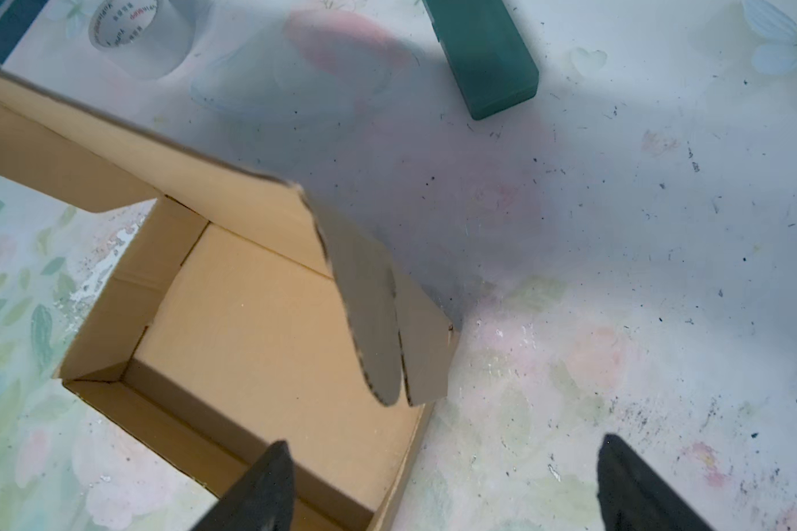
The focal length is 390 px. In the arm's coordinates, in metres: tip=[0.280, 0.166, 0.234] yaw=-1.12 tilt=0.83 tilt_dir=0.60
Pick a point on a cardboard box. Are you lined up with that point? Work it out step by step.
Cardboard box: pixel (259, 330)
Spot straight below the gripper: (483, 411)
Error right in the image ≈ -0.197 m
Error up in the image ≈ 0.063 m
Image right, in the arm's axes = (cos(yaw), sin(yaw)) = (cos(-1.12), sin(-1.12)) = (0.436, -0.900)
Image up, in the arm's axes = (-sin(yaw), cos(yaw)) = (0.900, 0.436)
Move = error right × image right + error up × image up = -0.197 × (0.436, -0.900) + 0.063 × (0.900, 0.436) = (-0.029, 0.205) m
Goal = tip + move = (0.280, 0.166) + (-0.029, 0.205) = (0.251, 0.371) m
Distance to move = √((-0.029)² + 0.205²) = 0.207 m
Lined up (within 0.02 m)? 0.207 ≥ 0.02, so no
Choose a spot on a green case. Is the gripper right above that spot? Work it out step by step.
Green case: pixel (489, 58)
Spot straight below the gripper: (483, 411)
Error right in the image ≈ 0.022 m
Error up in the image ≈ 0.291 m
Image right, in the arm's axes = (cos(yaw), sin(yaw)) = (cos(-1.12), sin(-1.12)) = (0.436, -0.900)
Image up, in the arm's axes = (-sin(yaw), cos(yaw)) = (0.900, 0.436)
Move = error right × image right + error up × image up = 0.022 × (0.436, -0.900) + 0.291 × (0.900, 0.436) = (0.271, 0.107) m
Goal = tip + move = (0.280, 0.166) + (0.271, 0.107) = (0.551, 0.273) m
Distance to move = √(0.271² + 0.107²) = 0.291 m
Lined up (within 0.02 m)? 0.291 ≥ 0.02, so no
